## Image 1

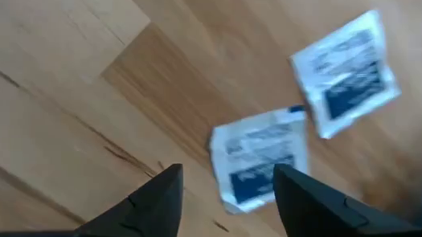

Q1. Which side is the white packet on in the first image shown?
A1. right

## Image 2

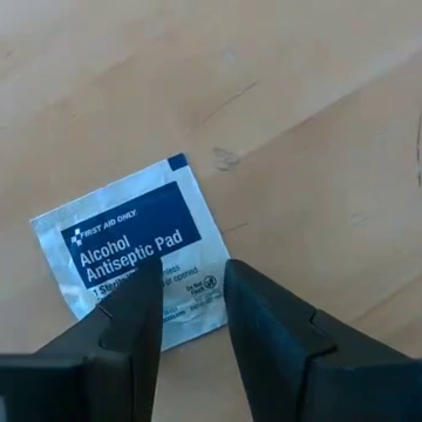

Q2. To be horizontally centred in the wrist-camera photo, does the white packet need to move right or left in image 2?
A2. right

